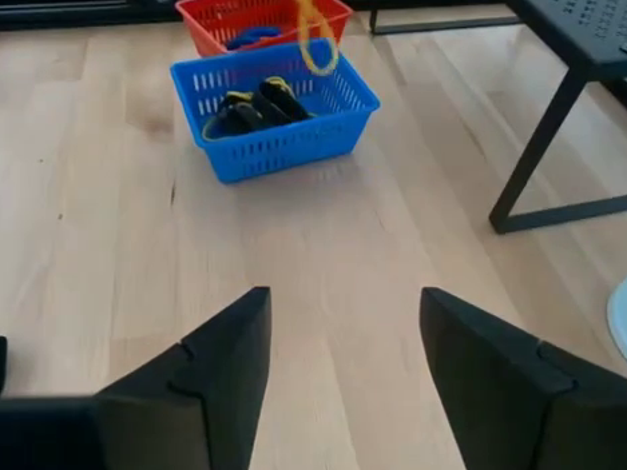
the blue basket @ (273, 108) distance from lens - 37.2 centimeters
pixel (141, 166) distance from lens - 38.1 centimeters
pixel (429, 194) distance from lens - 37.8 centimeters
pixel (58, 143) distance from lens - 39.3 centimeters
pixel (202, 211) distance from lens - 35.4 centimeters
pixel (495, 96) distance from lens - 46.8 centimeters
